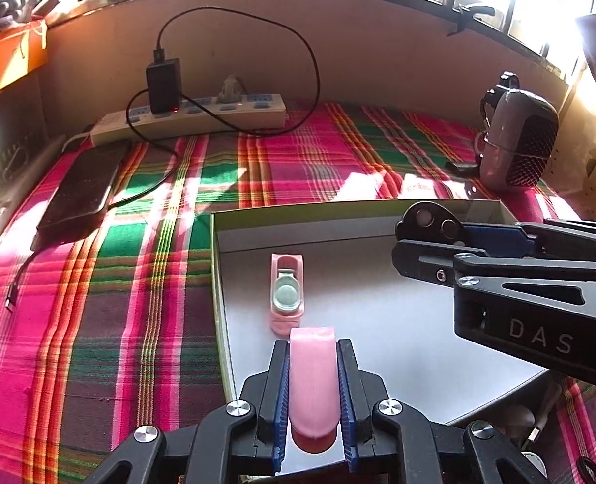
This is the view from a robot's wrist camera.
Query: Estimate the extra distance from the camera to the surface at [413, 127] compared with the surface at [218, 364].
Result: Approximately 27.8 centimetres.
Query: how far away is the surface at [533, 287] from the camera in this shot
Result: Depth: 6.7 centimetres.
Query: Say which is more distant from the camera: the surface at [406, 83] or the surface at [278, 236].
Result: The surface at [406, 83] sits farther back.
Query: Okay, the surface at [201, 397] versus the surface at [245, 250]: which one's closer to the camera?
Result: It looks like the surface at [201, 397] is nearer.
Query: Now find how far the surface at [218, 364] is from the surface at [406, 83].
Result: Around 50.6 centimetres, point to point.
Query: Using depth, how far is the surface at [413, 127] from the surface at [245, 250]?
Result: About 35.9 centimetres.
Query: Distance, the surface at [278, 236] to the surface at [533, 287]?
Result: About 15.7 centimetres apart.
